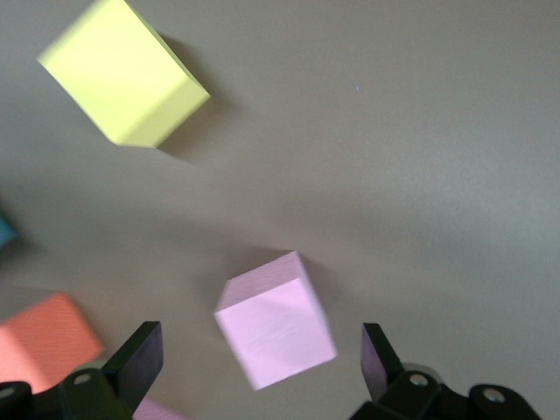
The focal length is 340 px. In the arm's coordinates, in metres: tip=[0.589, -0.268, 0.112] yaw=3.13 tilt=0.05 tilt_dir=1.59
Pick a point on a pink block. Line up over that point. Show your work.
Pink block: at (269, 315)
Going straight down, the gripper lands at: (266, 299)
Error right in the image ≈ 0.002 m
Error up in the image ≈ -0.011 m
Image right, in the arm's axes = (cos(yaw), sin(yaw)) = (cos(3.13), sin(3.13)) = (-1.000, 0.012)
Image up, in the arm's axes = (-sin(yaw), cos(yaw)) = (-0.012, -1.000)
Move = error right * image right + error up * image up = 0.002 * (-1.000, 0.012) + (-0.011) * (-0.012, -1.000) = (-0.002, 0.011) m
Goal = tip + move = (0.589, -0.268) + (-0.002, 0.011) = (0.587, -0.257) m
Distance to move = sqrt((-0.002)^2 + 0.011^2) = 0.011 m
Lined up before moving (within 0.02 m)? 0.011 < 0.02, so yes
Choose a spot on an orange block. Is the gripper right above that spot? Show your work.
Orange block: at (47, 340)
Going straight down, the gripper lands at: (266, 299)
Error right in the image ≈ -0.163 m
Error up in the image ≈ -0.039 m
Image right, in the arm's axes = (cos(yaw), sin(yaw)) = (cos(3.13), sin(3.13)) = (-1.000, 0.012)
Image up, in the arm's axes = (-sin(yaw), cos(yaw)) = (-0.012, -1.000)
Move = error right * image right + error up * image up = -0.163 * (-1.000, 0.012) + (-0.039) * (-0.012, -1.000) = (0.163, 0.037) m
Goal = tip + move = (0.589, -0.268) + (0.163, 0.037) = (0.752, -0.231) m
Distance to move = sqrt(0.163^2 + 0.037^2) = 0.167 m
Lined up (within 0.02 m)? 0.167 >= 0.02, so no
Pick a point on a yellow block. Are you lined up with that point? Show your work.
Yellow block: at (109, 60)
Going straight down, the gripper lands at: (266, 299)
Error right in the image ≈ -0.085 m
Error up in the image ≈ 0.146 m
Image right, in the arm's axes = (cos(yaw), sin(yaw)) = (cos(3.13), sin(3.13)) = (-1.000, 0.012)
Image up, in the arm's axes = (-sin(yaw), cos(yaw)) = (-0.012, -1.000)
Move = error right * image right + error up * image up = -0.085 * (-1.000, 0.012) + 0.146 * (-0.012, -1.000) = (0.083, -0.147) m
Goal = tip + move = (0.589, -0.268) + (0.083, -0.147) = (0.672, -0.415) m
Distance to move = sqrt(0.083^2 + (-0.147)^2) = 0.169 m
Lined up (within 0.02 m)? 0.169 >= 0.02, so no
